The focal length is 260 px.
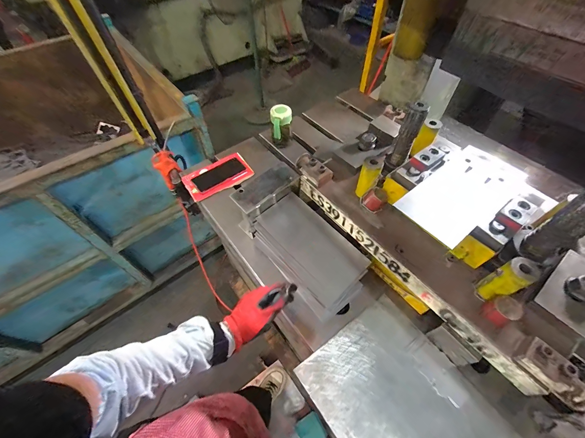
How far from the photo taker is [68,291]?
1.193 m

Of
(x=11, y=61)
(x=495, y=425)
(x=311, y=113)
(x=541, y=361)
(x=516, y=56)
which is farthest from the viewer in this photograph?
(x=11, y=61)

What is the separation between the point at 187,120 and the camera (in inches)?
38.95

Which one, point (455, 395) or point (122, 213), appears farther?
point (122, 213)

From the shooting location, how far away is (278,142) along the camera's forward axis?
909 mm

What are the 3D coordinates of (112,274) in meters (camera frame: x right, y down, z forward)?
(-0.884, 0.276, 1.298)

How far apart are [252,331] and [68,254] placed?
1055 mm

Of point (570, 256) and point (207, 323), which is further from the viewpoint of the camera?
point (570, 256)

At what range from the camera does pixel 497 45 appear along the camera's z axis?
0.305 m

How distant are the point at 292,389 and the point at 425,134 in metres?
1.151

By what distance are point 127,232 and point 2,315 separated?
537mm

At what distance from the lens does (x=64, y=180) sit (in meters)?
0.897

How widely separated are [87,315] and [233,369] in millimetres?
870

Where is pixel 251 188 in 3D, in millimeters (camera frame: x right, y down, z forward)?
(-99, -73, 627)

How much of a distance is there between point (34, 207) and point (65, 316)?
2.355 ft

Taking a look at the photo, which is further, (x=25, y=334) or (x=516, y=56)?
(x=25, y=334)

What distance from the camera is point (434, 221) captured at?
467mm

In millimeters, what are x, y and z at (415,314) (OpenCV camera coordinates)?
(268, 208, 576)

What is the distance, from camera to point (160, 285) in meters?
1.625

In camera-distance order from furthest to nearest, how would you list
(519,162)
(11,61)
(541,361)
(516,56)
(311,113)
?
1. (11,61)
2. (519,162)
3. (311,113)
4. (541,361)
5. (516,56)

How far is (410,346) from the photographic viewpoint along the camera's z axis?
542mm

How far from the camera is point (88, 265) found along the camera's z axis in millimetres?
1149

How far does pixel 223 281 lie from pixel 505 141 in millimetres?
1933
